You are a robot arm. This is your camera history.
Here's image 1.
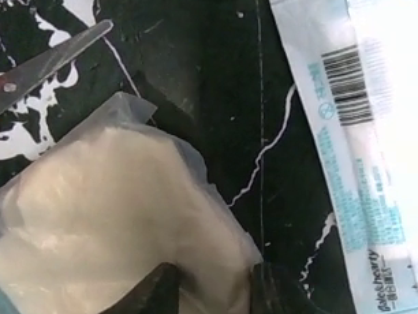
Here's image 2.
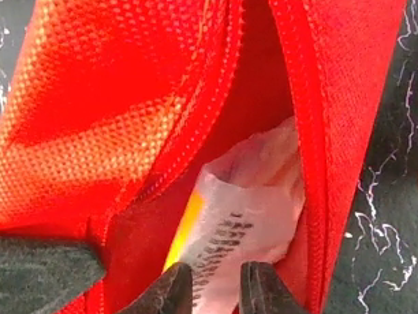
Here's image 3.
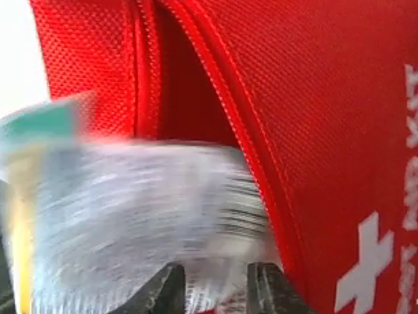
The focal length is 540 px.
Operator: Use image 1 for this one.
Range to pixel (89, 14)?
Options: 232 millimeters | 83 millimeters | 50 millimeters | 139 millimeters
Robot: 139 millimeters
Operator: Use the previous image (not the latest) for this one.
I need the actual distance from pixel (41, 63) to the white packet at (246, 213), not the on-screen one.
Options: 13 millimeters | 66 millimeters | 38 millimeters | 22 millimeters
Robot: 66 millimeters
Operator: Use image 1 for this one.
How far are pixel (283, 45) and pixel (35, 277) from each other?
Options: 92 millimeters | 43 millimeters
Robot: 92 millimeters
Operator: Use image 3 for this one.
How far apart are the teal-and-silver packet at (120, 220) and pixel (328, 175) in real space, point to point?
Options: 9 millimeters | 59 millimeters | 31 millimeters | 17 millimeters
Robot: 59 millimeters
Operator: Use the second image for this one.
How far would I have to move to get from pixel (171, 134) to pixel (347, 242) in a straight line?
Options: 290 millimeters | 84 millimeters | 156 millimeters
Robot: 156 millimeters
